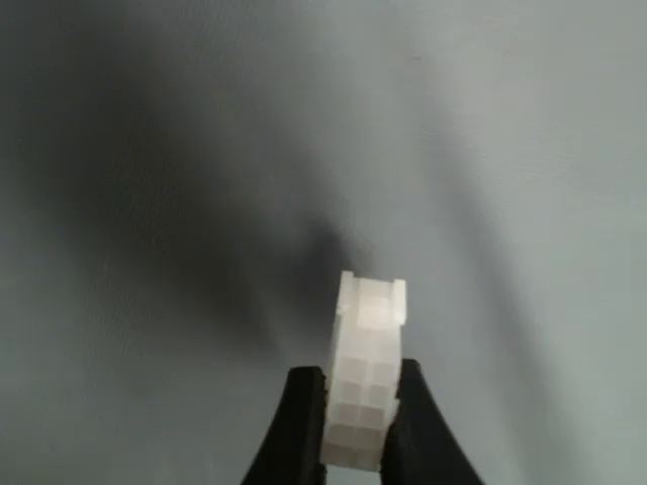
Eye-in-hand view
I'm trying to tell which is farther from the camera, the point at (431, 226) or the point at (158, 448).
point at (158, 448)

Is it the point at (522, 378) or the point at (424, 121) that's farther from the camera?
point at (522, 378)

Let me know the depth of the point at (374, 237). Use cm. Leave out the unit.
13.6

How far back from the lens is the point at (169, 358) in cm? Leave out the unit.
14.9

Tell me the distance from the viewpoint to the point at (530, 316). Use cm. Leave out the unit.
14.4

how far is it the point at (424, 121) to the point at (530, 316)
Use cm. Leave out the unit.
5.4

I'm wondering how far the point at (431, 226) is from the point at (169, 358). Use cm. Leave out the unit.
7.0

